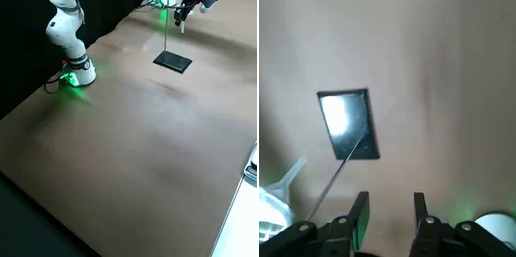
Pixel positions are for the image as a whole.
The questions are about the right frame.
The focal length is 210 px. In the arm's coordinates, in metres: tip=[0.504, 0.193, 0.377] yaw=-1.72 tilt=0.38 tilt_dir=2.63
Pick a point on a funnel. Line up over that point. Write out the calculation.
Funnel: pixel (260, 208)
Going straight down, the gripper lands at: (422, 80)
Offset right in the image ≈ -0.168 m
Offset up in the image ≈ -0.072 m
Image right, in the arm's axes = (cos(yaw), sin(yaw)) = (cos(-1.72), sin(-1.72)) = (-0.149, -0.989)
Image up, in the arm's axes = (-sin(yaw), cos(yaw)) = (0.989, -0.149)
Move = offset right × image right + offset up × image up = -0.168 × (-0.149, -0.989) + (-0.072) × (0.989, -0.149) = (-0.046, 0.177) m
Target = tip + move = (0.504, 0.193) + (-0.046, 0.177) = (0.458, 0.370) m
Distance to move = √((-0.046)² + 0.177²) = 0.183 m
Already lined up (within 0.02 m)? 0.183 ≥ 0.02, so no
